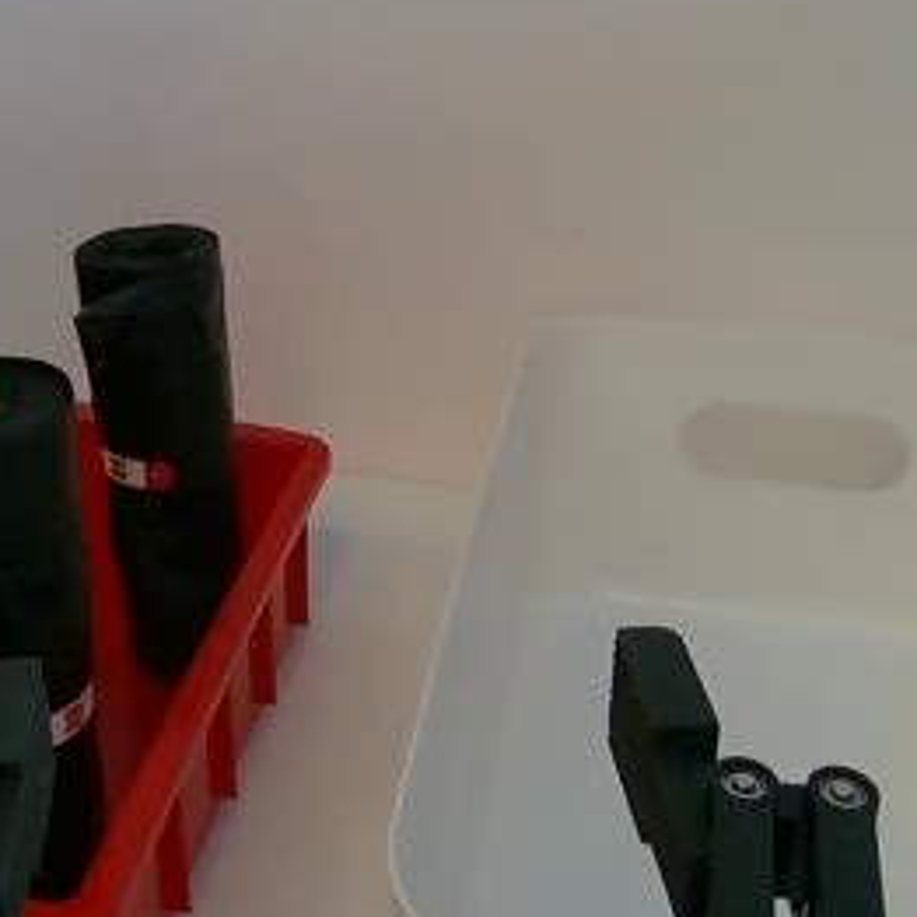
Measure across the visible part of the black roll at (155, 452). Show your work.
Physical size ≈ 4.1 cm
Opposite edges: (105, 456), (231, 446)
Size in pixels = √((231 - 105)² + (456 - 446)²) = 126 px
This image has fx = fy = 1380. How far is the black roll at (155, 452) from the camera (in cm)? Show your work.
Distance = focal length · physical size / size in pixels = 1380 · 4.1 / 126 = 44.9 cm
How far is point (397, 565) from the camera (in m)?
0.56
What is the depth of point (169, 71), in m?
0.57
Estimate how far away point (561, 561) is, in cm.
51.6
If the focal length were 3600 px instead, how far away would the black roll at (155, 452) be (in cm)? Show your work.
Distance = focal length · physical size / size in pixels = 3600 · 4.1 / 126 = 117.1 cm
